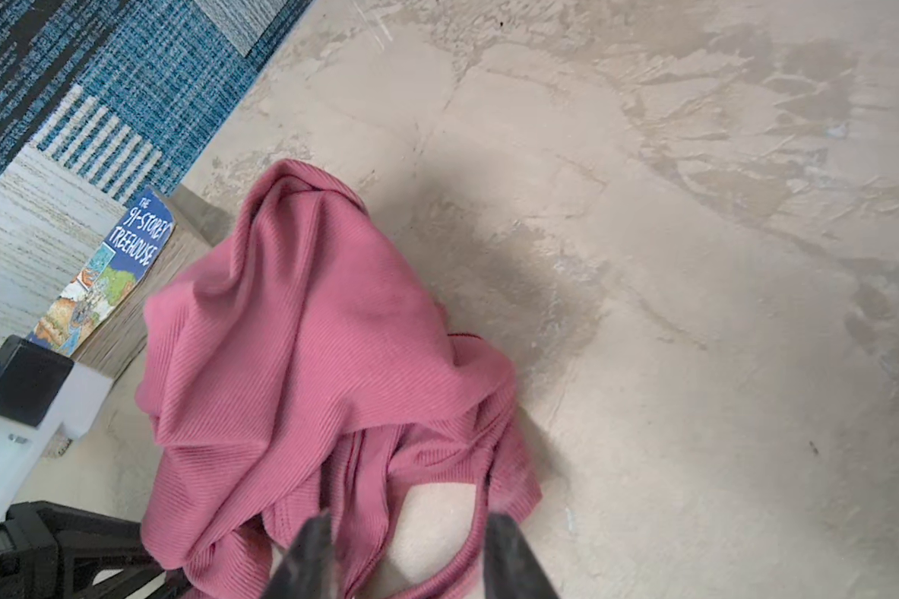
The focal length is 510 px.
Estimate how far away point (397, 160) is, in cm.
37.1
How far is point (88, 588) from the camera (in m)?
0.228
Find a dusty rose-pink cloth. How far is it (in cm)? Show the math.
Position in the image: (311, 391)
Edges: (166, 566), (442, 312)
Span in the image = sqrt((442 - 166)^2 + (566 - 312)^2) = 375 px
Physical span ≈ 16.1 cm
Depth = focal length * physical span / span in the image = 510 * 16.1 / 375 = 21.9 cm
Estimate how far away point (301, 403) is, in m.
0.219
